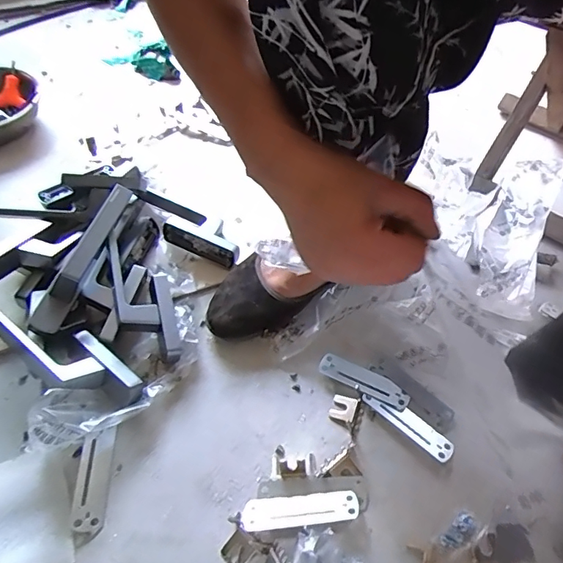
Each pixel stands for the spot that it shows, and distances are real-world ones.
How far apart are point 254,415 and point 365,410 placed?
0.365 ft

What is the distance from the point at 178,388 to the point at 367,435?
20.0 centimetres

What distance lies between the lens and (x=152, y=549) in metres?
0.409

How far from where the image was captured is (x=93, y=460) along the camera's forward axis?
45.1cm

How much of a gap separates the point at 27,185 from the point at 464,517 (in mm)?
787

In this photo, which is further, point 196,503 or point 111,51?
point 111,51

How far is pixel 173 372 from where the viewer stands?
1.629ft

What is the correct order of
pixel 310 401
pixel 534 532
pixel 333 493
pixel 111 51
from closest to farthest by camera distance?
pixel 534 532 → pixel 333 493 → pixel 310 401 → pixel 111 51

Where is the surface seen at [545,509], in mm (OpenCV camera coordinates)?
(151, 130, 258)

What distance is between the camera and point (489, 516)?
389 mm

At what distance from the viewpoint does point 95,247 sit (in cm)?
52.1

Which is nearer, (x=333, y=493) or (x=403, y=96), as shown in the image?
(x=403, y=96)

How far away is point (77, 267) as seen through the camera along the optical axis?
1.669 ft

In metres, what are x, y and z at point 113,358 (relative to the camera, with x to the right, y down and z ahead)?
(-0.171, 0.077, 0.487)

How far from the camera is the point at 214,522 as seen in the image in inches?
16.40

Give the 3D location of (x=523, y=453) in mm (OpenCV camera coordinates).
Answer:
(149, 105, 275)

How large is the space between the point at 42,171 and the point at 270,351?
564 mm

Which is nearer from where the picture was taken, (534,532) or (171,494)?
(534,532)

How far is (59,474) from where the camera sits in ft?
1.475

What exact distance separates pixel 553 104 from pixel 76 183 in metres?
0.646

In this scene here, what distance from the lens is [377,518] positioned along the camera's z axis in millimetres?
402

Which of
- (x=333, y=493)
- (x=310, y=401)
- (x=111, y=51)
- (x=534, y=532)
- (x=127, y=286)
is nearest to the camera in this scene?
(x=534, y=532)

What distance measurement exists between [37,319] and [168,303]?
0.430 ft
